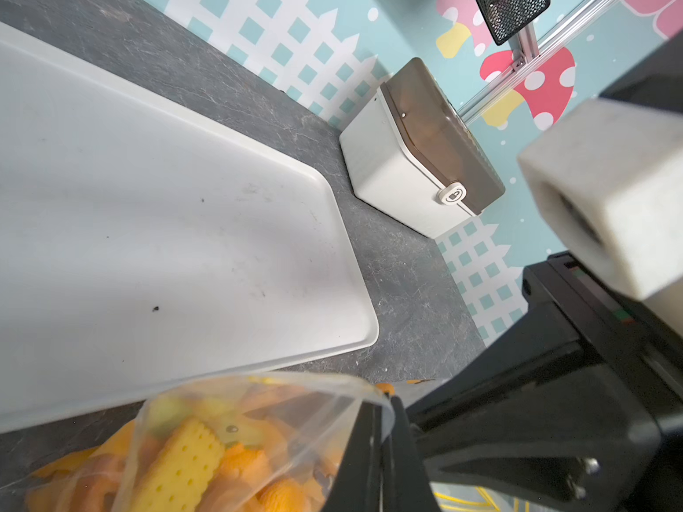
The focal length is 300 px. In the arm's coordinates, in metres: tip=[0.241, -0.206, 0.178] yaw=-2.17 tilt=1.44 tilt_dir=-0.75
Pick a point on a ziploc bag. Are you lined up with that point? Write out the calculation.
Ziploc bag: pixel (232, 447)
Spot straight below the gripper: (378, 413)
Offset right in the picture ≈ -0.002 m
Offset up in the picture ≈ 0.012 m (measured parallel to the ground, though from here the point appears below the landing spot)
Picture right, in the arm's axes = (cos(yaw), sin(yaw)) = (cos(-2.17), sin(-2.17)) = (-0.564, -0.826)
Picture up, in the arm's axes = (-sin(yaw), cos(yaw)) = (0.826, -0.564)
Move = offset right · picture right + offset up · picture up = -0.002 · (-0.564, -0.826) + 0.012 · (0.826, -0.564) = (0.011, -0.005) m
Target = tip + move = (0.241, -0.206) + (0.011, -0.005) = (0.252, -0.211) m
Length of the move = √(0.011² + (-0.005)²) = 0.012 m
Lined up (within 0.02 m)? 0.012 < 0.02, so yes
